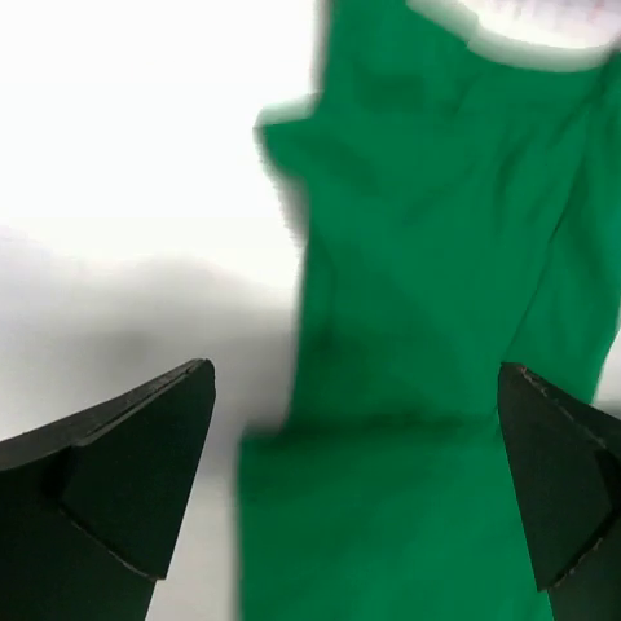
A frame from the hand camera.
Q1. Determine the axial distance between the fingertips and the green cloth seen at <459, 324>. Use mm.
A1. 86 mm

